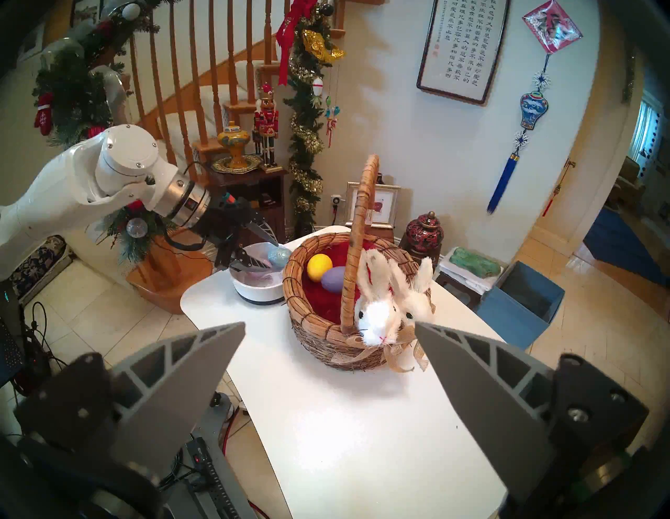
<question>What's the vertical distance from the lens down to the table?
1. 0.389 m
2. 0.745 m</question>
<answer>1.</answer>
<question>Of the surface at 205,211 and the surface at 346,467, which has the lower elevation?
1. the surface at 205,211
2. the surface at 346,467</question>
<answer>2.</answer>
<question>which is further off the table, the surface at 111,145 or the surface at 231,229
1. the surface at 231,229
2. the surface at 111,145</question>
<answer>2.</answer>
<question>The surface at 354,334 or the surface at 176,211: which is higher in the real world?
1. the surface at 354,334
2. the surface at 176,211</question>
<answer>2.</answer>
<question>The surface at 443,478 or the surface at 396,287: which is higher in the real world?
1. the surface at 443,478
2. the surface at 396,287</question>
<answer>2.</answer>
